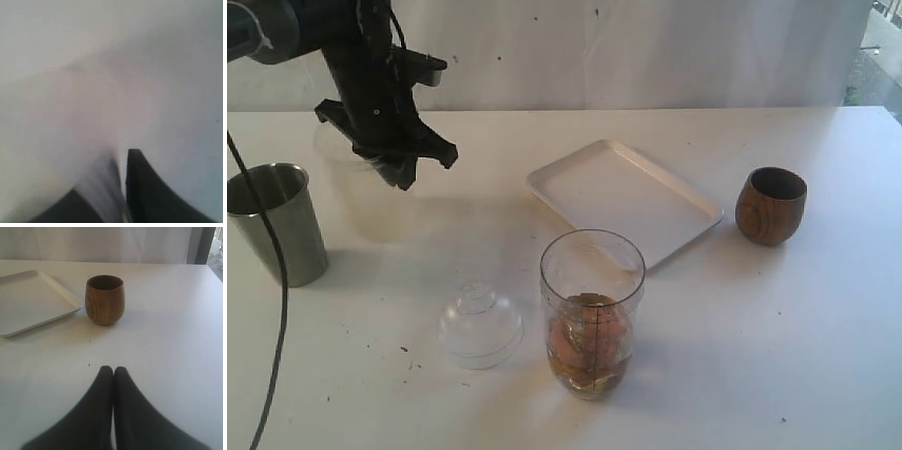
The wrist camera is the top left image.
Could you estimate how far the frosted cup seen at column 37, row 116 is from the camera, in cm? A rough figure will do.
22 centimeters.
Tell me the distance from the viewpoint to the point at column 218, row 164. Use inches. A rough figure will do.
8 inches.
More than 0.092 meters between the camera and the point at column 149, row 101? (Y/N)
Y.
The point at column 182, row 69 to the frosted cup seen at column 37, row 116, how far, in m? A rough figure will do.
0.14 meters.
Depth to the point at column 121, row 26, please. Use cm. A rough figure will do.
19 centimeters.
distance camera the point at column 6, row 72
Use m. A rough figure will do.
0.22 meters.
